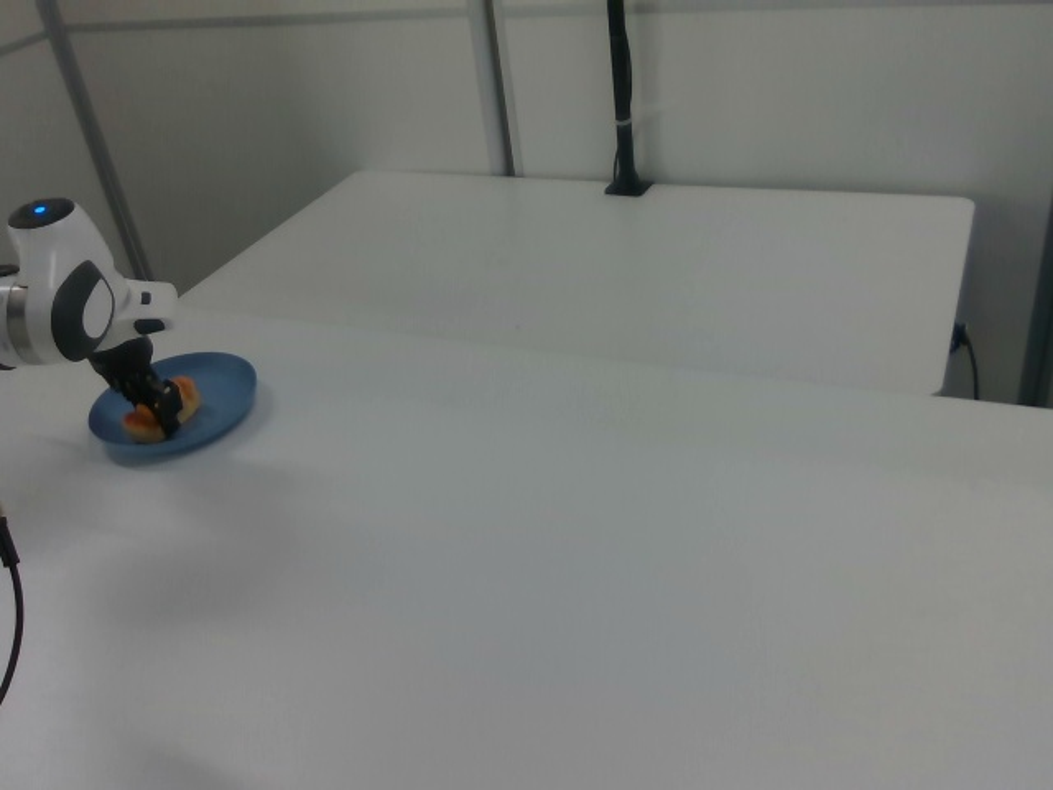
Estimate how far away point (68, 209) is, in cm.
107.0
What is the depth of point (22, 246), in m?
1.047
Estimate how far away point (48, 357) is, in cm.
104.9
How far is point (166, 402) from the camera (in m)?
1.249
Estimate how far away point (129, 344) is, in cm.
119.7
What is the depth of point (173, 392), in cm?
125.0
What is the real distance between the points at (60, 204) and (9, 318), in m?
0.139
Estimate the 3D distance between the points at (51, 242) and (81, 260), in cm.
3.7
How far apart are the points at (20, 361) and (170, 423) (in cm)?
27.4
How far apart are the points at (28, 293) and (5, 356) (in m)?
0.073
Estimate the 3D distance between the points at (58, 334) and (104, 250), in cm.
13.3
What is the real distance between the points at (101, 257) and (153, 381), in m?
0.190
